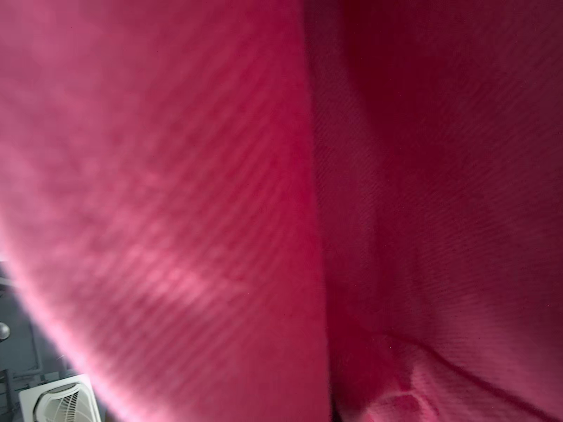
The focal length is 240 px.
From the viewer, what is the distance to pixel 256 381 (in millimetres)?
59

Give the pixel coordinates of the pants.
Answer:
[200,183]

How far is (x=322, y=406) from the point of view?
62 millimetres

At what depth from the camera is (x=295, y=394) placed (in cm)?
6.1

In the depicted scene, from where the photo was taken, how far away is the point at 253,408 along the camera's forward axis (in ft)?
0.193

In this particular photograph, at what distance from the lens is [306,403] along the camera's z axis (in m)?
0.062

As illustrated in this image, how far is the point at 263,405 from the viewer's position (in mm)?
61
